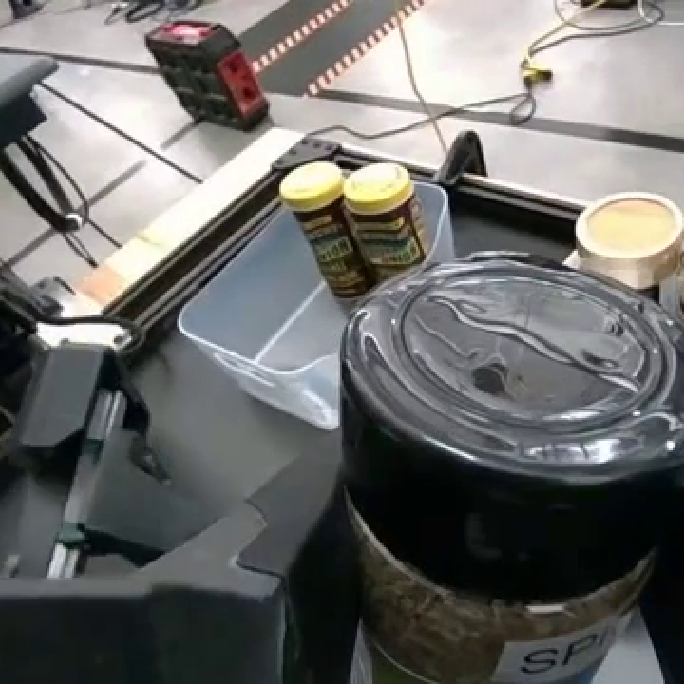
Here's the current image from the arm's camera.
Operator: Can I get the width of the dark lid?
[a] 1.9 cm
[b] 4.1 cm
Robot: b
